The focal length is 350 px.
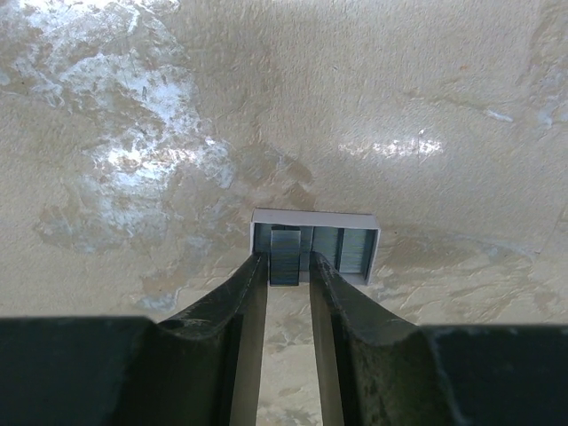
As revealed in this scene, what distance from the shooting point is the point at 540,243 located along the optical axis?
165 mm

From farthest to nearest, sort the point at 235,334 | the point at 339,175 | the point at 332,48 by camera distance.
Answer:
1. the point at 339,175
2. the point at 332,48
3. the point at 235,334

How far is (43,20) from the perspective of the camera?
0.394 feet

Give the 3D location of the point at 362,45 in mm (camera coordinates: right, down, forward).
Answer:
(26, -62, 125)

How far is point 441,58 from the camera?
127mm

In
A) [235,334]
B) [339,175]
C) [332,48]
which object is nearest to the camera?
[235,334]

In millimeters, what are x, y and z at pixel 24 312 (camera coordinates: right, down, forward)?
(-138, 49, 178)

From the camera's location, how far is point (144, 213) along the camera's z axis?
154 mm

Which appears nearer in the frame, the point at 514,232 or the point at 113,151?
the point at 113,151

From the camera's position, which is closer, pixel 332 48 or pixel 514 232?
pixel 332 48

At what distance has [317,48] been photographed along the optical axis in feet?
0.411

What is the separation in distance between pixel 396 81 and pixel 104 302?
17.0 centimetres

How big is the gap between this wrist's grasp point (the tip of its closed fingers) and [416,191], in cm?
6.3

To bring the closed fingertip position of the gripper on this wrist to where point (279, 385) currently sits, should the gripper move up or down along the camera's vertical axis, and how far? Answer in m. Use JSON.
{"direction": "down", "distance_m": 0.082}

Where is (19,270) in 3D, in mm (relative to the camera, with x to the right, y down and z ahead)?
(-131, 25, 166)

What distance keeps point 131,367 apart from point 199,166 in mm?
118

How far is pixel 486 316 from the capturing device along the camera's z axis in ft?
0.607

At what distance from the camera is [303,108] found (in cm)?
13.5

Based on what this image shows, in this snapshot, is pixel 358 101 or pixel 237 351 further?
pixel 358 101

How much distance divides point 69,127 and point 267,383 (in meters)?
0.168

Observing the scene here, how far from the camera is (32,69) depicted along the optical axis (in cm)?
12.7

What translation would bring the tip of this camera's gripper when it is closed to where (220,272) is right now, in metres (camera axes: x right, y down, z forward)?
(-0.033, 0.008, 0.019)

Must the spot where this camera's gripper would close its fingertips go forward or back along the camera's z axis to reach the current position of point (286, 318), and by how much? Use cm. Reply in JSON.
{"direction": "forward", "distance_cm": 3.3}

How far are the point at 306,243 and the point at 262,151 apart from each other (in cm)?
4.4

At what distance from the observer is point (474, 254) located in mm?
167

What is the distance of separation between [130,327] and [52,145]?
13.8cm
